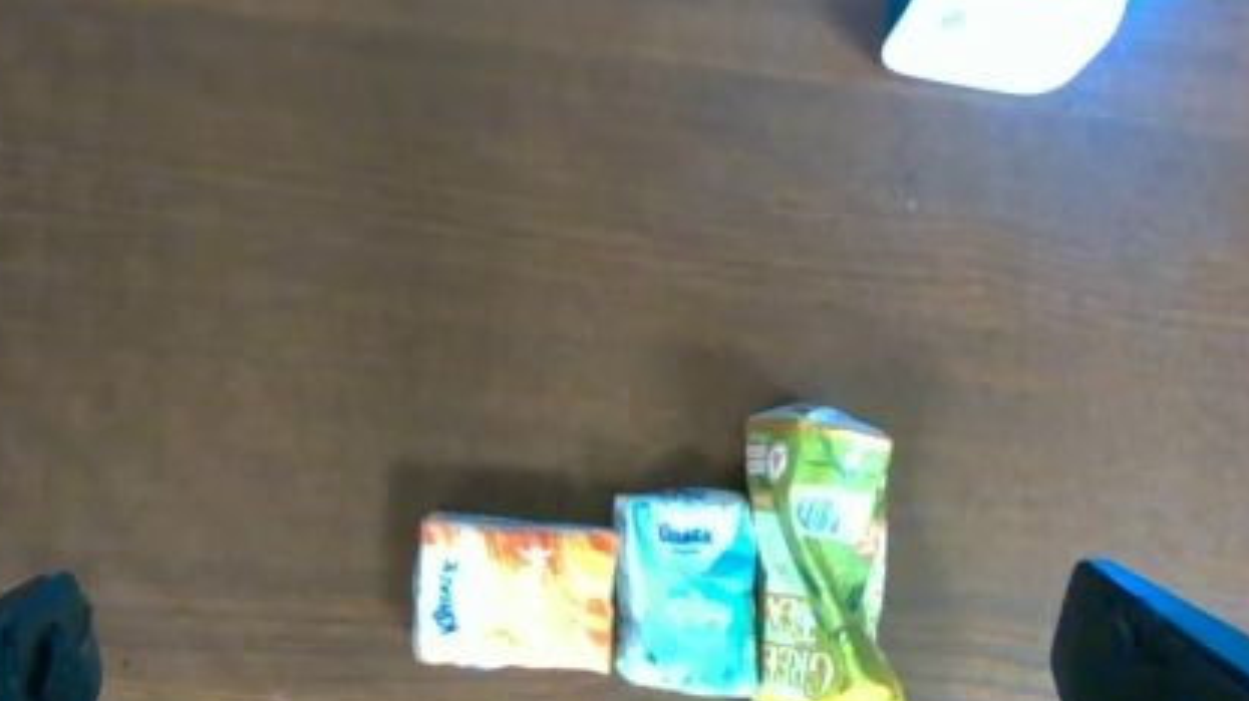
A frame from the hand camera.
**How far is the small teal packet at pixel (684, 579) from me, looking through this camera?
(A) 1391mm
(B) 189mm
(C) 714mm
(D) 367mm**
(D) 367mm

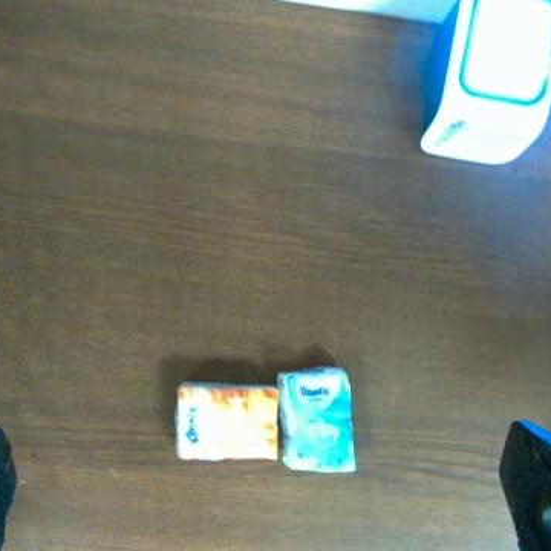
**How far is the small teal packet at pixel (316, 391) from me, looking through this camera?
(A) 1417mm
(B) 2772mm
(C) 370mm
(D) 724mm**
(C) 370mm

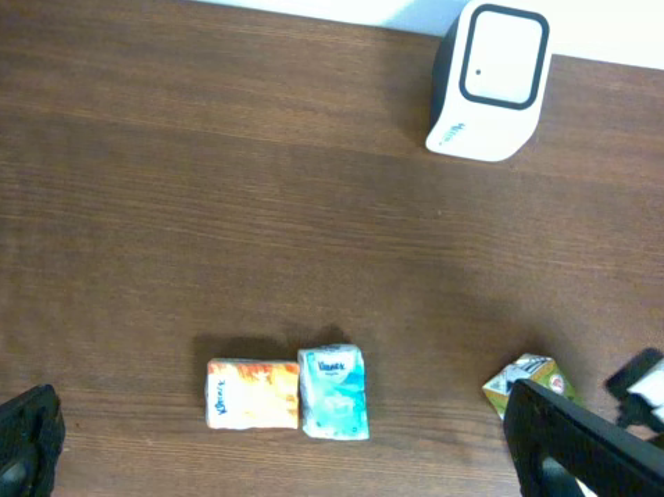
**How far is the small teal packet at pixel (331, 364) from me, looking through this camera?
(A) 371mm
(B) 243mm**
(A) 371mm

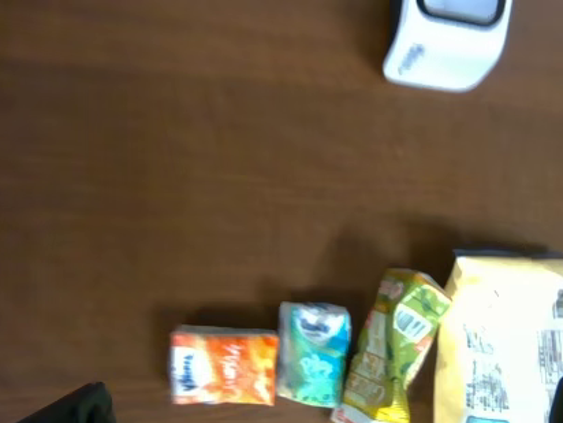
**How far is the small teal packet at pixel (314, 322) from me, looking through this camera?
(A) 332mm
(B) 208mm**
(A) 332mm

